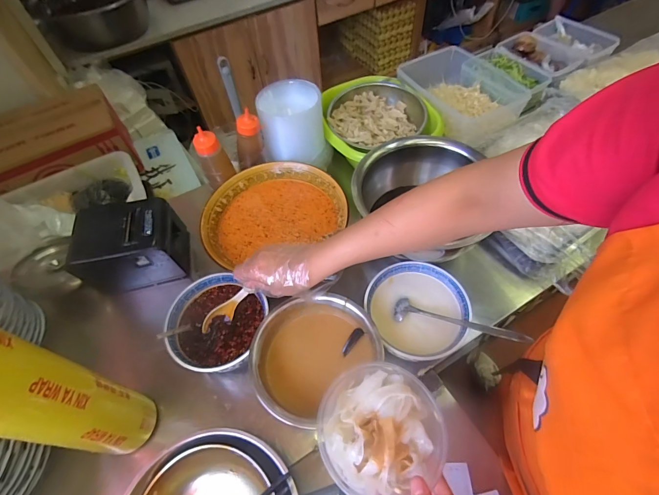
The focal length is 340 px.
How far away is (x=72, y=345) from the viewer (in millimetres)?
762

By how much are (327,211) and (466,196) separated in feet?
1.233

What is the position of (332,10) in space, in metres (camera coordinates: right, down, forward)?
(0.014, -1.250, 1.799)

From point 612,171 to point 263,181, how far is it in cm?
64.0

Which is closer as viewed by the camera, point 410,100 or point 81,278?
point 81,278

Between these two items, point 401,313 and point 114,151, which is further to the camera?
point 114,151

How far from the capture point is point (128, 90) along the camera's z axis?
1.288 metres

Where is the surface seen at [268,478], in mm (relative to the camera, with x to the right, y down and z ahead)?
(-83, 311, 460)

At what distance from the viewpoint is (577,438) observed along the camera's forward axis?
24.4 centimetres

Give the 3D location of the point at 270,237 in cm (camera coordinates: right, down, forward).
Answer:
(-12.1, -2.1, 69.9)

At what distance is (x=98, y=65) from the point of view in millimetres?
1380

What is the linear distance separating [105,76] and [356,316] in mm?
1317

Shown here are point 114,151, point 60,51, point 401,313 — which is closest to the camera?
point 401,313

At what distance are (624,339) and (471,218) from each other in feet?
0.669

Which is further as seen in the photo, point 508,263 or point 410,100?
point 410,100

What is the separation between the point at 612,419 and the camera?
222 millimetres

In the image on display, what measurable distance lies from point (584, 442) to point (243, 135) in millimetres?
710

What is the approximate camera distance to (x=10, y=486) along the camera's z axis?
0.471 meters

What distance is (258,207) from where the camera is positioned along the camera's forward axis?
74.8 centimetres

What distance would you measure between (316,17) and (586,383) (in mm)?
2049

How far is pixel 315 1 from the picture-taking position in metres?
1.717

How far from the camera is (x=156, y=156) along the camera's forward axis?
1.190m

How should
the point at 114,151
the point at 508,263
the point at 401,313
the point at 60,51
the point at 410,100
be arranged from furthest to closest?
1. the point at 60,51
2. the point at 114,151
3. the point at 410,100
4. the point at 508,263
5. the point at 401,313
